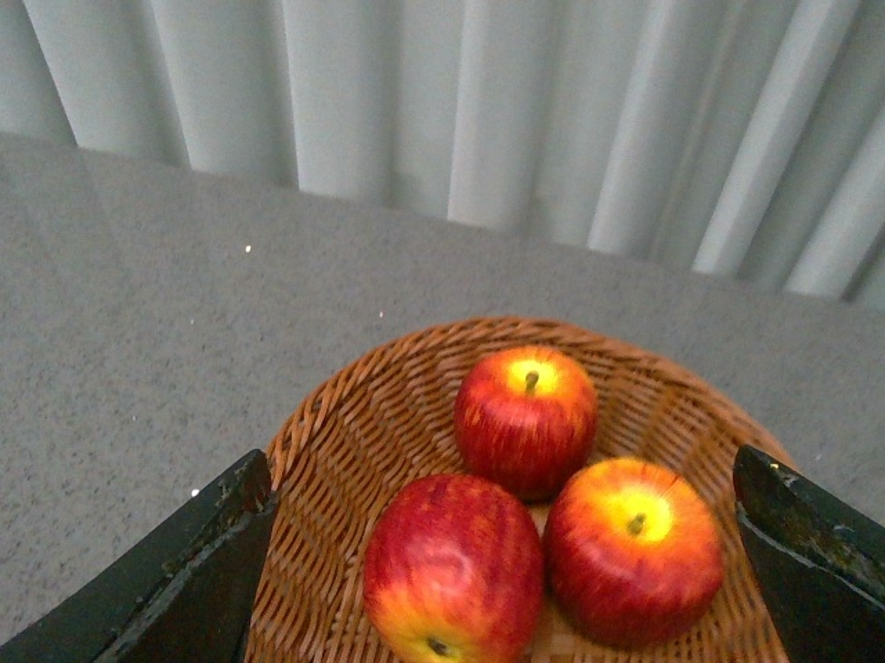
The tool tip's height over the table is 0.179 m.
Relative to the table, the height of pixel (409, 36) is 0.164 m.
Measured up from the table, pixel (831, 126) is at 0.137 m.
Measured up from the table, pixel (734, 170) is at 0.097 m.
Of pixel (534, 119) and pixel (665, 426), pixel (665, 426) is lower.
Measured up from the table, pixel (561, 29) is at 0.184 m.
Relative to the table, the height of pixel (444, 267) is 0.000 m.
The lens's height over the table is 0.258 m.
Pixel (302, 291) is 0.000 m above the table.
